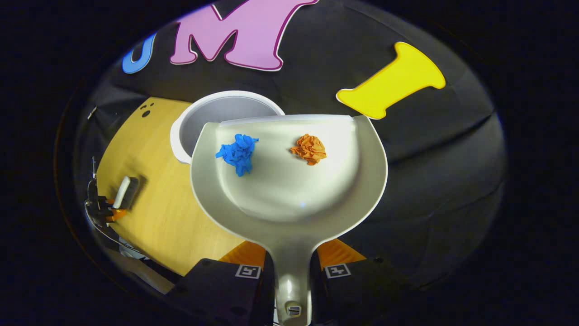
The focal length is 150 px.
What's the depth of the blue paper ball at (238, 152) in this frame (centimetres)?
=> 16.4
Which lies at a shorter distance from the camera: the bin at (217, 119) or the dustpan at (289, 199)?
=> dustpan
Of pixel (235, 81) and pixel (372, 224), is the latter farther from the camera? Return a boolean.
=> true
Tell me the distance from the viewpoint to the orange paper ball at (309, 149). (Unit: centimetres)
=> 16.2
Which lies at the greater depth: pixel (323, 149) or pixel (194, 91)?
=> pixel (194, 91)
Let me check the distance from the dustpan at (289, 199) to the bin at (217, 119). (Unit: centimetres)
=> 30.6
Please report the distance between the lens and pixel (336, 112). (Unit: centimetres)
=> 36.2
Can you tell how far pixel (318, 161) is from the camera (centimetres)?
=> 16.4
